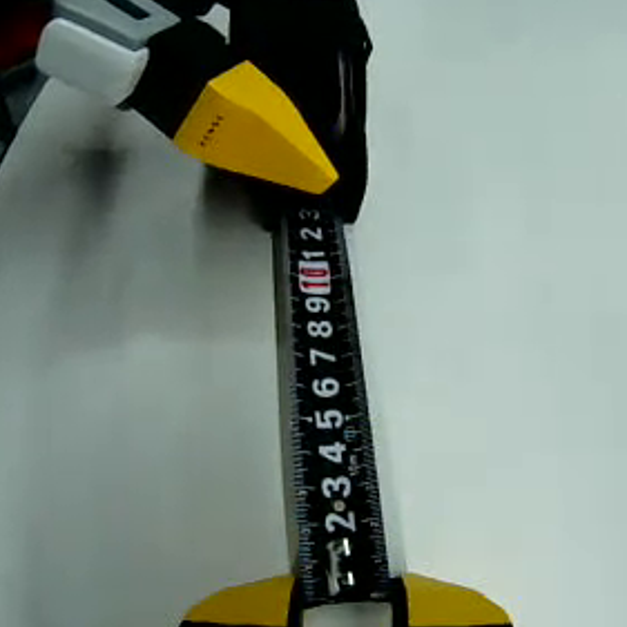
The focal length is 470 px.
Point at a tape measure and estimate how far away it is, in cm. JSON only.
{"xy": [340, 561], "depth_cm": 10.8}
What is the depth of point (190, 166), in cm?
20.5
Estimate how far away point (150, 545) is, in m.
0.131
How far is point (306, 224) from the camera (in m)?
0.170
